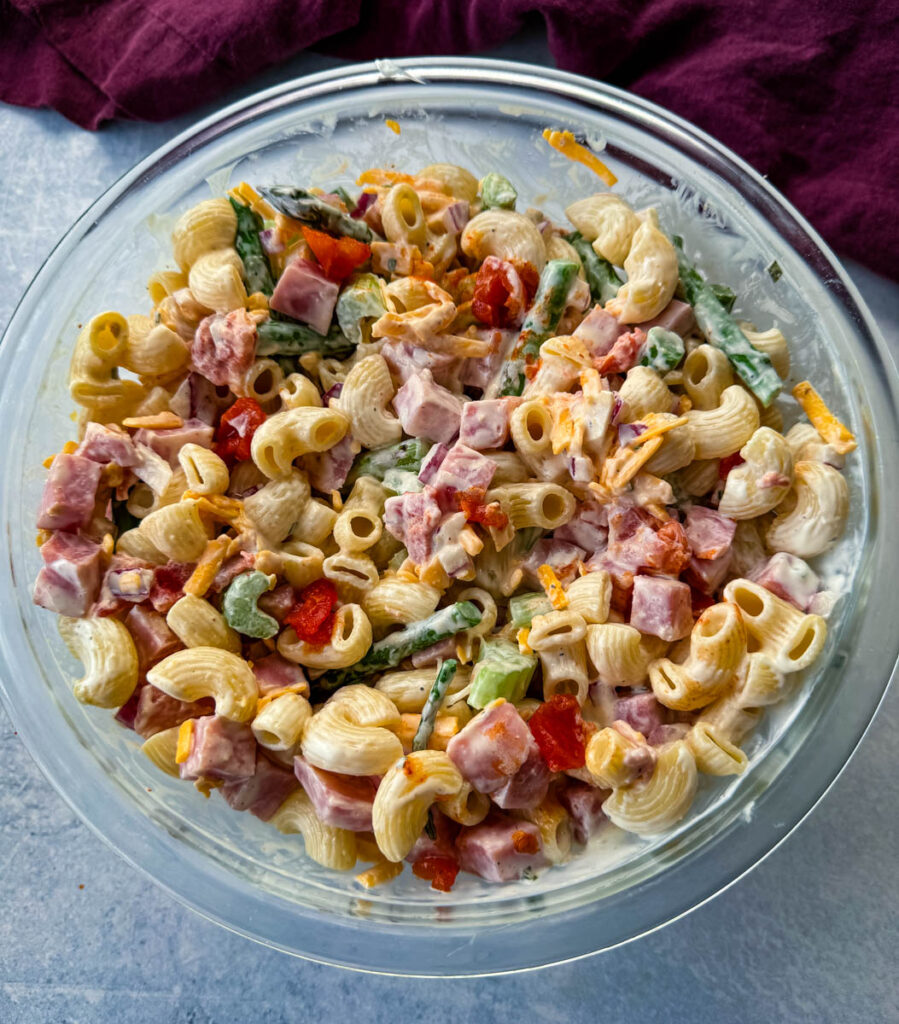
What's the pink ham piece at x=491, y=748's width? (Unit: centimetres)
1.7 cm
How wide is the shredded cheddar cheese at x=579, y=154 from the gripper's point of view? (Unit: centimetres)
0.5 cm
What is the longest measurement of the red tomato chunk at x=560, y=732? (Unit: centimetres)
1.9 cm
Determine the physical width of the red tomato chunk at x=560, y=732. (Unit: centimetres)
1.4 cm
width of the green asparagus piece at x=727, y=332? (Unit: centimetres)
0.9 cm
